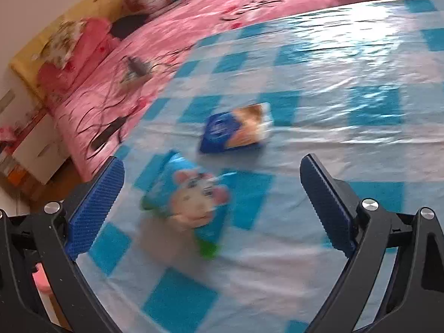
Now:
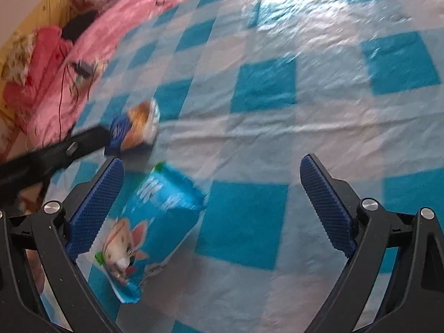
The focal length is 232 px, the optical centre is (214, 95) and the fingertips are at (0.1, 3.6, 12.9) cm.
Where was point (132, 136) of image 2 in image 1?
[244, 135]
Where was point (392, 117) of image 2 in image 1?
out of view
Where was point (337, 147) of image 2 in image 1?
[434, 156]
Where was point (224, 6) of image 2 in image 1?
[316, 34]
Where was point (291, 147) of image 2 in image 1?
[403, 154]
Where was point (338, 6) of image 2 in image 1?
[423, 51]
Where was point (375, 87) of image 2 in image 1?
out of view
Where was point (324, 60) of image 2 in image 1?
[419, 91]
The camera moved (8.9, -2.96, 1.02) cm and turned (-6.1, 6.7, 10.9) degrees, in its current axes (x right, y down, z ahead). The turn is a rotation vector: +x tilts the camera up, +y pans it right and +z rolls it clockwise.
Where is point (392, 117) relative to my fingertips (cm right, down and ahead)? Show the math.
Match in image 1: out of view, so can't triangulate
Depth by eye: about 11.3 cm
Right of the camera: about 11.2 cm
Down from the camera: about 1.4 cm
Offset = (right, down, depth) - fingertips = (11.2, 1.4, 11.3) - (0.1, 3.6, 12.9) = (11.1, -2.2, -1.6) cm
Between the fingers? no
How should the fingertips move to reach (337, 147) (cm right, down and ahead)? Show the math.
Match in image 1: (434, 156)
Lens distortion: noticeable, but triangulation still works here
Corrected for the turn = (434, 156) rotated by (6.1, -6.7, -10.9) degrees = (390, 90)
Shift in y = 90 - 147 = -57 px
Pixels from centre = 90 - 95 = -5 px
Depth = (focal length * move down - pixels from centre * move ahead) / shift = (232 * (-2.96) - (-5) * 1.02) / (-57) = (-686.72 - (-5.1)) / (-57) = -681.62 / (-57) = 12.0 cm
Right of the camera: about 7.2 cm
Down from the camera: about 3.1 cm
Offset = (right, down, depth) - fingertips = (7.2, 3.1, 12.0) - (0.1, 3.6, 12.9) = (7.1, -0.5, -0.9) cm
Between the fingers? no
